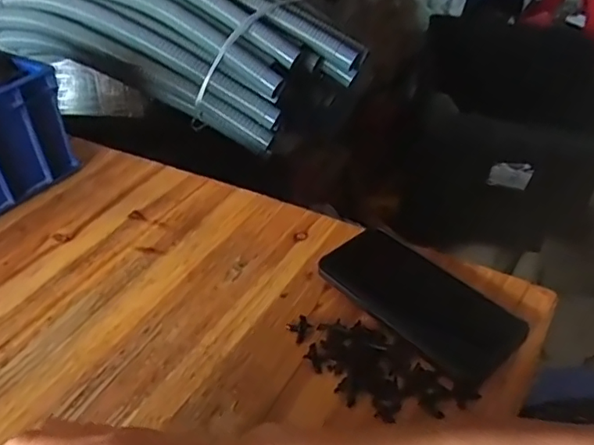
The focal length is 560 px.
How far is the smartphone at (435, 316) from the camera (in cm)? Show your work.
Edges: (332, 251), (505, 361)
Actual size parallel to the image plane ≈ 16.8 cm
Apparent size = √((505 − 332)² + (361 − 251)²) = 205 px
Distance from the camera = focal length × actual size / apparent size = 560 × 16.8 / 205 = 45.9 cm
